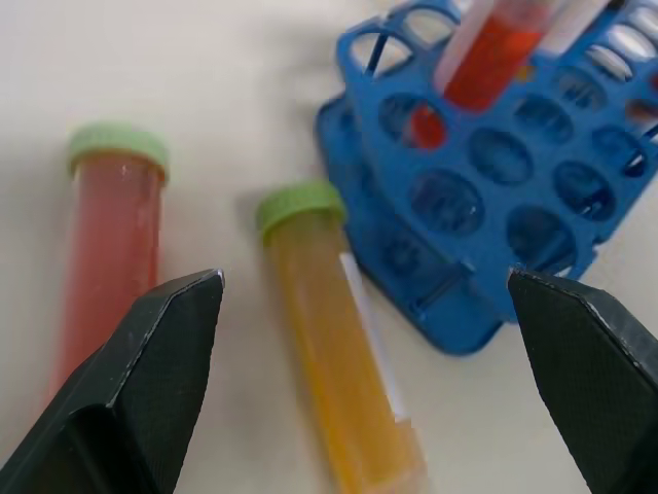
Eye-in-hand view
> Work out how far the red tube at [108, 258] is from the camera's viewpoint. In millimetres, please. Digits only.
127
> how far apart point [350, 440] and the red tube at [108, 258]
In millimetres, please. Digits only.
95
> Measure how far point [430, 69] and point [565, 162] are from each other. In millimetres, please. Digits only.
70
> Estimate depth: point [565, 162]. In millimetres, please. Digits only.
171
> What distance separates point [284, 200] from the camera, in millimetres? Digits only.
155
